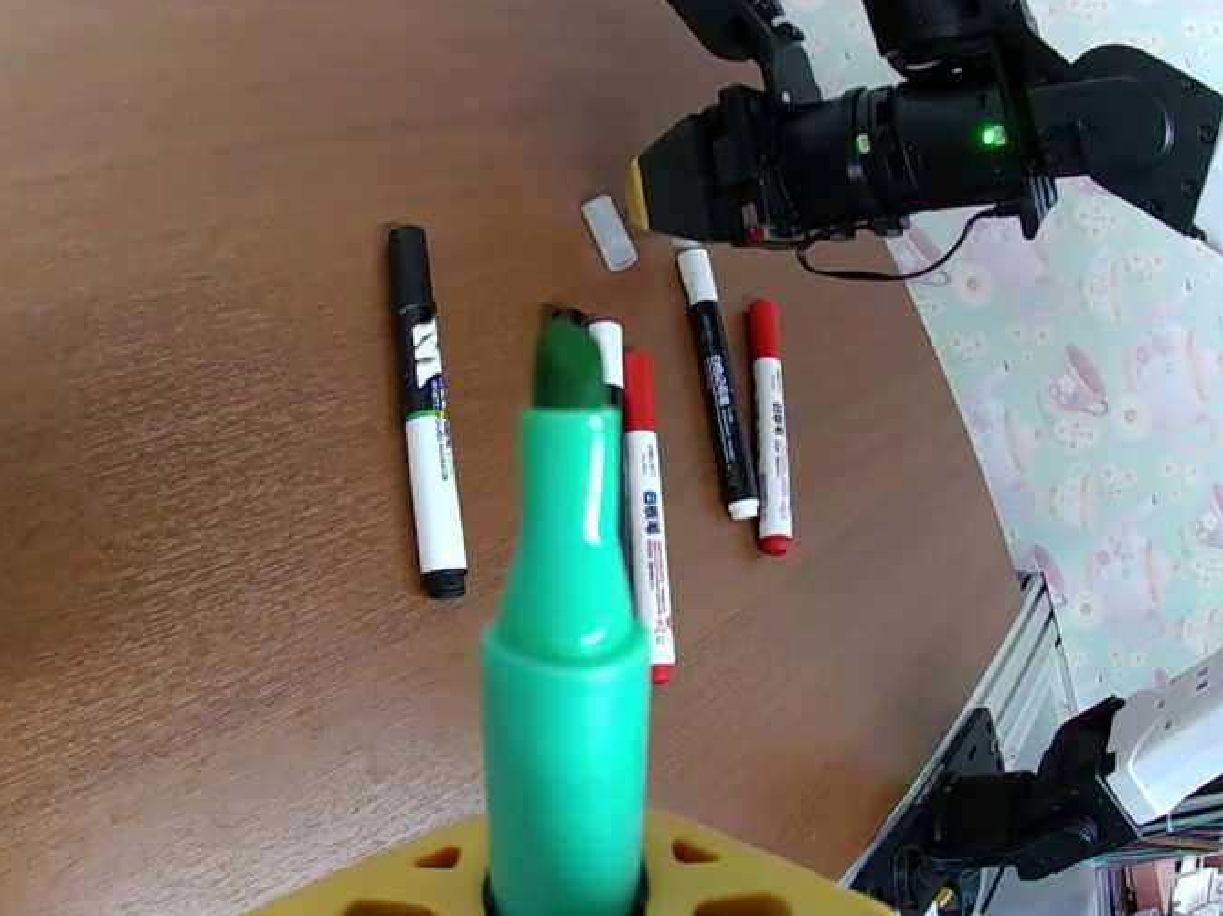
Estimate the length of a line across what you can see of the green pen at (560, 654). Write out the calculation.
Real size ≈ 1.4 cm
Endpoints: (483, 654), (648, 654)
Size in pixels = 648 - 483 = 165 px
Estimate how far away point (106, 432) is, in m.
0.214
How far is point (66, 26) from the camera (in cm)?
22.9
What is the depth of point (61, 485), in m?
0.200
